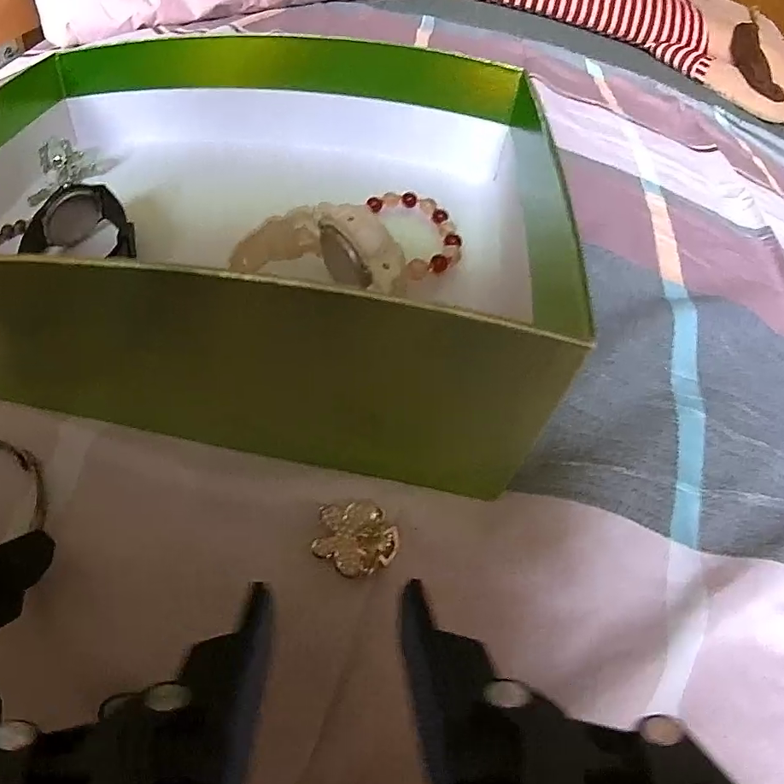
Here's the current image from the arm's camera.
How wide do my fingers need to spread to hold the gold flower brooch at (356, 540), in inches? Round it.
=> 1 inch
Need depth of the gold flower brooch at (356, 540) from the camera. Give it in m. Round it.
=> 0.15 metres
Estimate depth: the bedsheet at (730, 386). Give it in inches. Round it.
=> 7 inches
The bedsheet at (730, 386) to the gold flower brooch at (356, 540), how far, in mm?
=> 187 millimetres
